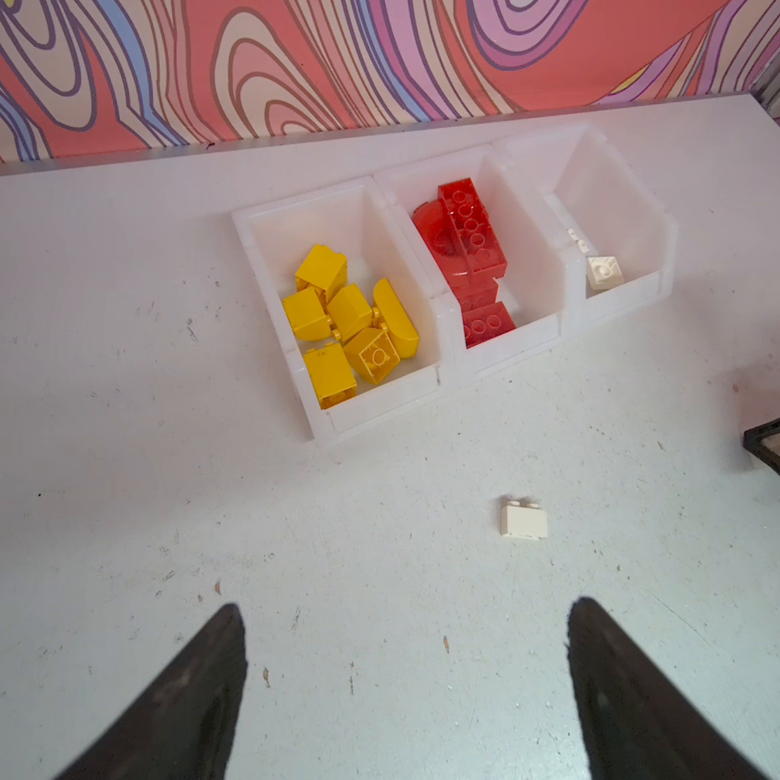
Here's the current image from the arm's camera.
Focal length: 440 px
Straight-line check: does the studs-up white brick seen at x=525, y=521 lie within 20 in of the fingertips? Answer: Yes.
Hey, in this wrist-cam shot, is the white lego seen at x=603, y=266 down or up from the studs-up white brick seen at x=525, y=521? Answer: up
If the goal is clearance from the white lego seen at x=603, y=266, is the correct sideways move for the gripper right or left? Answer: left
